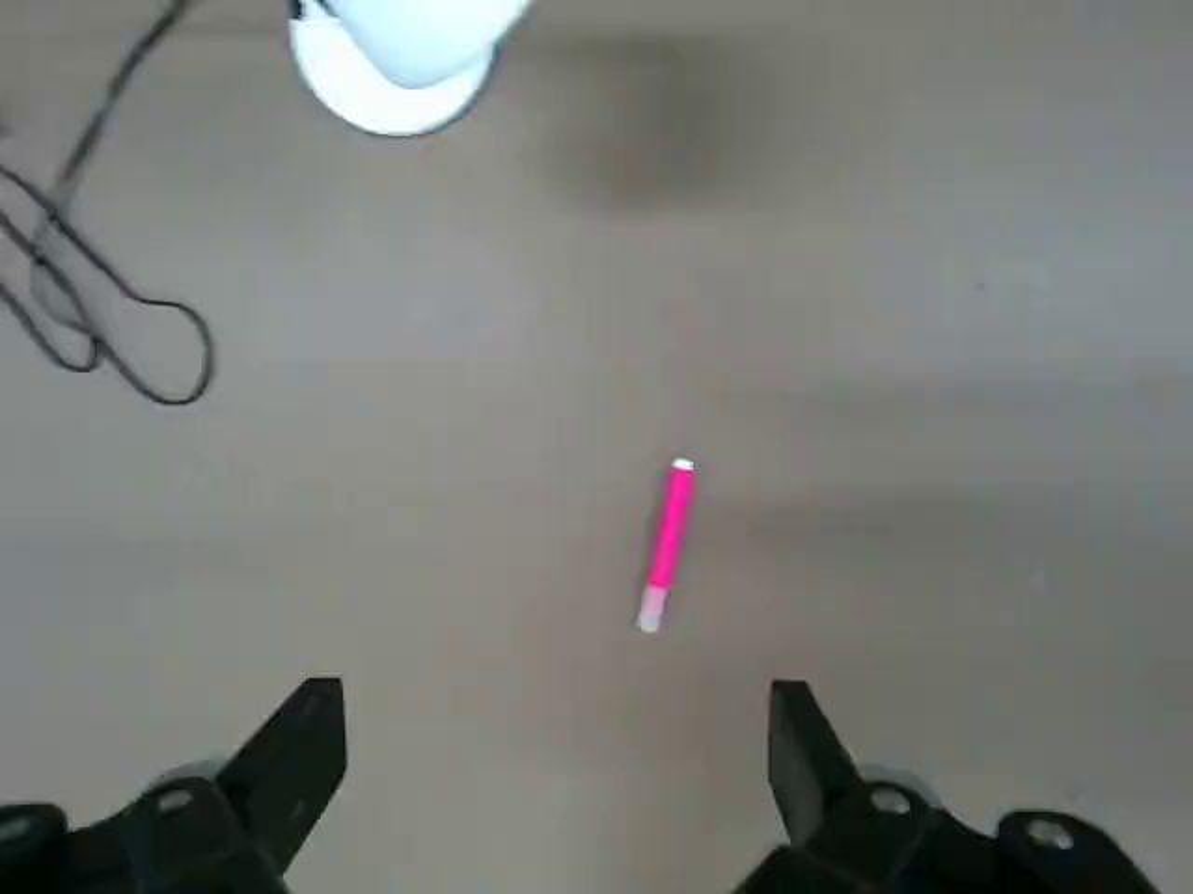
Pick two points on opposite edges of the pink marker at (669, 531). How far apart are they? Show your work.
Real size ≈ 13.4 cm
Edges: (648, 632), (685, 459)
Size in the image = √((685 − 648)² + (632 − 459)²) = 177 px
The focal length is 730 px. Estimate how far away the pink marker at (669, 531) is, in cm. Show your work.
Depth = focal length × real size ÷ size in the image = 730 × 13.4 ÷ 177 = 55.3 cm
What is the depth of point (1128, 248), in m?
0.496
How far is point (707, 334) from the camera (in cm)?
51.9
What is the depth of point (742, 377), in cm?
52.2
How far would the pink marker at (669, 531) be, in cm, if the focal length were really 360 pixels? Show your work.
Depth = focal length × real size ÷ size in the image = 360 × 13.4 ÷ 177 = 27.3 cm
